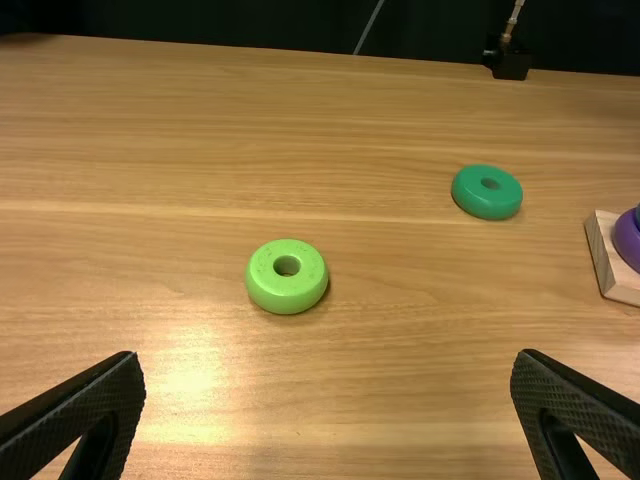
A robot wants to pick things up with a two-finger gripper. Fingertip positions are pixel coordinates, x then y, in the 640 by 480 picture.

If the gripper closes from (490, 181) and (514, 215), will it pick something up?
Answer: No

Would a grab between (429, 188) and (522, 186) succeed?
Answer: Yes

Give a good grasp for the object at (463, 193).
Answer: [[439, 181], [529, 215]]

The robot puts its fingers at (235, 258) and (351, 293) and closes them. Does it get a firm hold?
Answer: Yes

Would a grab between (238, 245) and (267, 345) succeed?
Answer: No

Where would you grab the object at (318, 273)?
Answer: [[230, 282], [342, 283]]

